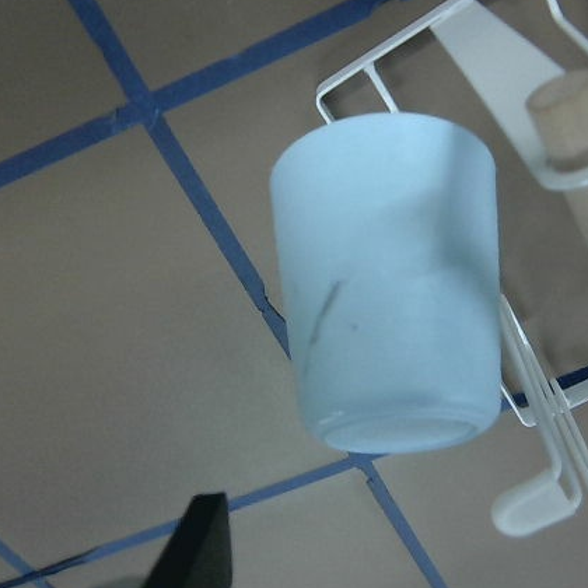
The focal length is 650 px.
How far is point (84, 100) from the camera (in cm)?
28.2
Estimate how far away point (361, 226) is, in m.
0.16
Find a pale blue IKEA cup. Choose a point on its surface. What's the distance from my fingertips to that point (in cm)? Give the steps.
Where the fingertips would meet: at (423, 504), depth ≈ 16.0 cm
Pale blue IKEA cup: at (387, 196), depth ≈ 16.1 cm
Ahead = object depth − fingertip depth = 16.1 − 16.0 = 0.1 cm
Right of the fingertips ≈ -0.9 cm
Down from the fingertips ≈ -7.6 cm
Distance = √(ahead² + right² + down²) = √(0.1² + (-0.9)² + (-7.6)²) = 7.7 cm
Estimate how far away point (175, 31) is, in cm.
27.1
